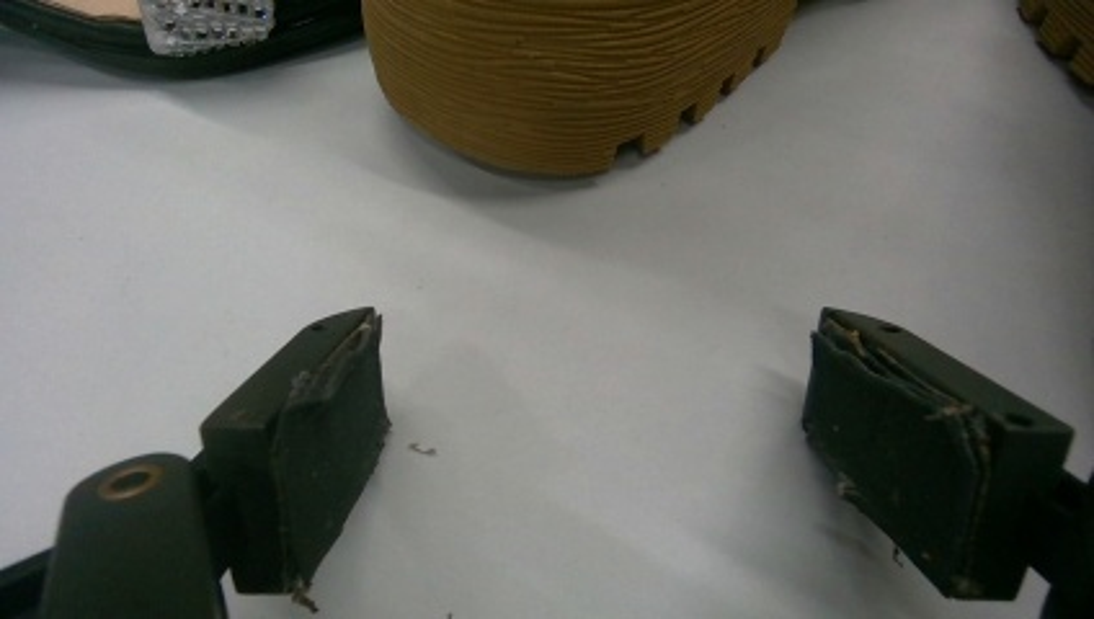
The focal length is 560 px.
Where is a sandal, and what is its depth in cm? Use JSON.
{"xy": [166, 37], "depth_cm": 15.2}
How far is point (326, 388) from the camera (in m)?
0.070
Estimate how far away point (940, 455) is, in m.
0.063
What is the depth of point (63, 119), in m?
0.153
